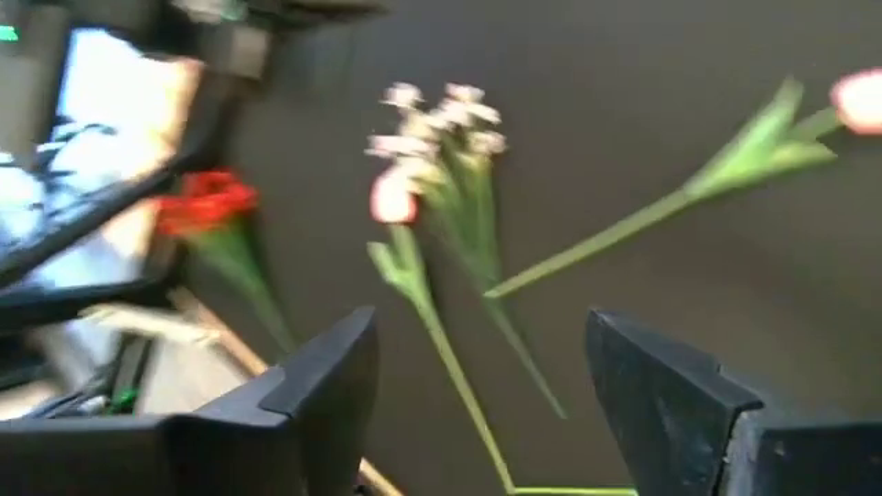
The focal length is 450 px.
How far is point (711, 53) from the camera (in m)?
0.345
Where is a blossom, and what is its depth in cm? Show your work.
Position in the image: (856, 94)
Opposite edges: (856, 73), (856, 131)
Size in pixels = 131 − 73 = 58 px
Actual size ≈ 3.9 cm
Depth = focal length × actual size ÷ size in pixels = 450 × 3.9 ÷ 58 = 30.3 cm
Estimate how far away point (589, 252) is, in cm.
39.2
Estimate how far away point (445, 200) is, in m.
0.451
